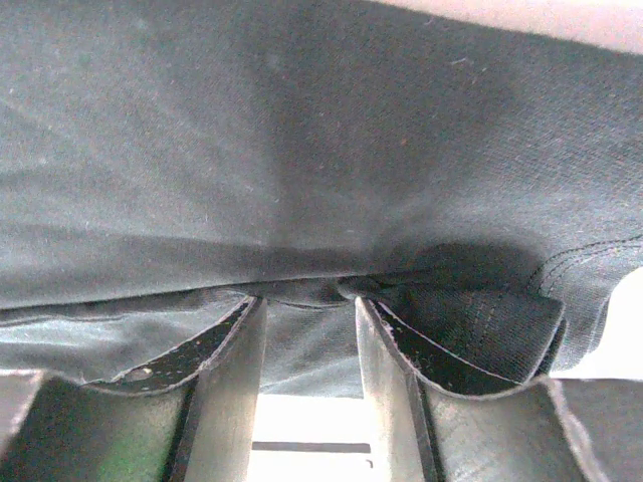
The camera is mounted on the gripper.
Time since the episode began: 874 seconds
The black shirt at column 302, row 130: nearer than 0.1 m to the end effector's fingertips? yep
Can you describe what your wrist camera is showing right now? A dark grey or black piece of fabric, with folds and some stitched seams, fills most of the view. It lies on a pale surface, and my two gripper fingers reach in from the bottom, close to a fold in the cloth. Small specks of lint are scattered over the fabric.
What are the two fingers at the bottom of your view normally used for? They are used for gripping and picking up objects.
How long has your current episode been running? The episode has been running for 874 seconds.
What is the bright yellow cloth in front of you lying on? The cloth is dark grey or black, not yellow; it's on a pale surface.
